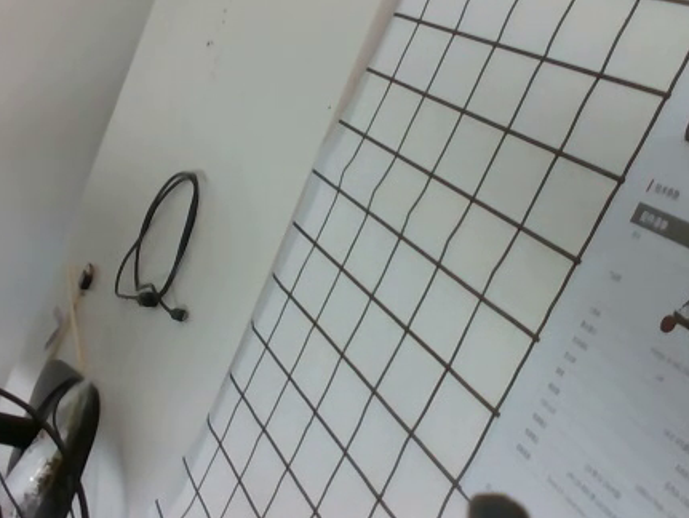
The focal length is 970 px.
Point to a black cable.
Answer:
(162, 243)

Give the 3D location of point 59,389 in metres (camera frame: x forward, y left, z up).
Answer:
(0.968, 0.282, -0.130)

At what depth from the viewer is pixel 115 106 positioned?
116.3cm

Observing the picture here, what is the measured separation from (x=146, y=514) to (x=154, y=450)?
0.052m

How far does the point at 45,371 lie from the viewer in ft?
3.460

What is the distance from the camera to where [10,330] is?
1.348 metres

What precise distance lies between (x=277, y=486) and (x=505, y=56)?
0.961 feet

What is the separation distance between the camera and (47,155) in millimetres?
1273

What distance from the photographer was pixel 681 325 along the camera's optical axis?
1.231ft

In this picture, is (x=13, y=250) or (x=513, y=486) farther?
(x=13, y=250)

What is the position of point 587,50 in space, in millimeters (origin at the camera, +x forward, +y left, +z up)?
(484, -120, 103)

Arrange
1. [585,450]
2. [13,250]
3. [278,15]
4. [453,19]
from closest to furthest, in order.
[585,450] → [453,19] → [278,15] → [13,250]

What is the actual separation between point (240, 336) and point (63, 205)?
67.4 cm

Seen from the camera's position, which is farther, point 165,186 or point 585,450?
point 165,186

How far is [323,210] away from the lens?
664 millimetres

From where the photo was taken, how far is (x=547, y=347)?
43.5 cm

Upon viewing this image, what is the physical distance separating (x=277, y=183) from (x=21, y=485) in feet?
1.428

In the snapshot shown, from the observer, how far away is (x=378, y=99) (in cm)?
64.8
